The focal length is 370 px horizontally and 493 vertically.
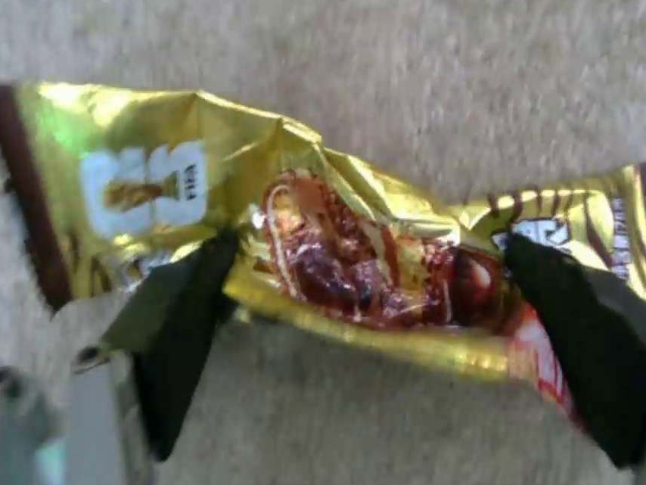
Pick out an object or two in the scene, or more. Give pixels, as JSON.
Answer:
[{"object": "crumpled gold wrapper", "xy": [339, 234]}]

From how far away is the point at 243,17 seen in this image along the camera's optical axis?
126 mm

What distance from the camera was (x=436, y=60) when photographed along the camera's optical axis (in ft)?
0.399

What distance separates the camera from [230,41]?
0.126m

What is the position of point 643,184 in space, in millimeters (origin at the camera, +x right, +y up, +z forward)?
(103, 14, 113)

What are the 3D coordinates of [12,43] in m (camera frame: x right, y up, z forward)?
(-0.106, 0.051, 0.131)

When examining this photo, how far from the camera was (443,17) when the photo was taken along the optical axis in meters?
0.122

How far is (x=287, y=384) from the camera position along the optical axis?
123mm

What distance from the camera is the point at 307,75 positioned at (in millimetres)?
124

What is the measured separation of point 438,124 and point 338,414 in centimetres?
8.0

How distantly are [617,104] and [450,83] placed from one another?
0.180 feet

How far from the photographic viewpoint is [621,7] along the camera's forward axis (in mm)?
118

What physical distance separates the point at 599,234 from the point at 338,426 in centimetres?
9.8

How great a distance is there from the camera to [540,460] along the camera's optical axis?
115mm

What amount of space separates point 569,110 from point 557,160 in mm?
13
